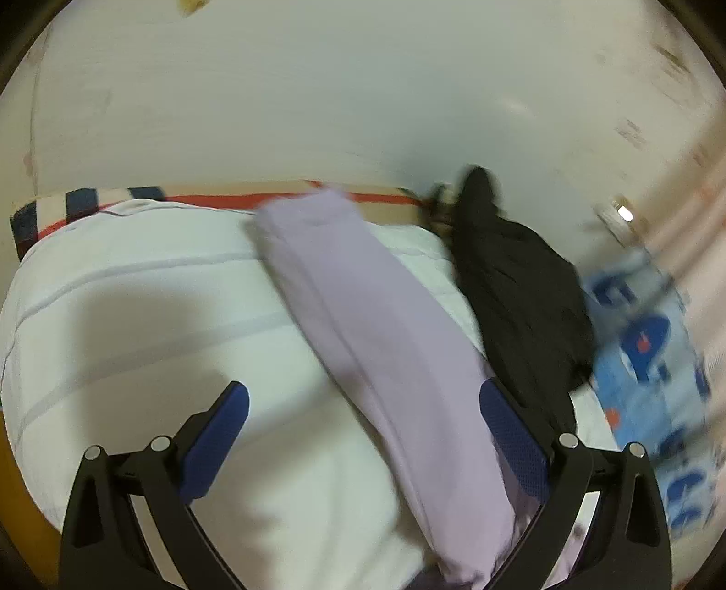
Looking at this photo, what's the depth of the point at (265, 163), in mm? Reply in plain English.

The point at (265, 163) sits 308 mm from the camera.

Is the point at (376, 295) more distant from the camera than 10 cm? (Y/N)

Y

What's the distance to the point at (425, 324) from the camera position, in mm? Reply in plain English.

The range from the camera to the point at (425, 324) is 233 mm.

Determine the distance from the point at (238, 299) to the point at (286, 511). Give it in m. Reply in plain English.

The 3D distance between the point at (238, 299) and the point at (286, 511) comes to 0.139 m.

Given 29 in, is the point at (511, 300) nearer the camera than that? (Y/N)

Y

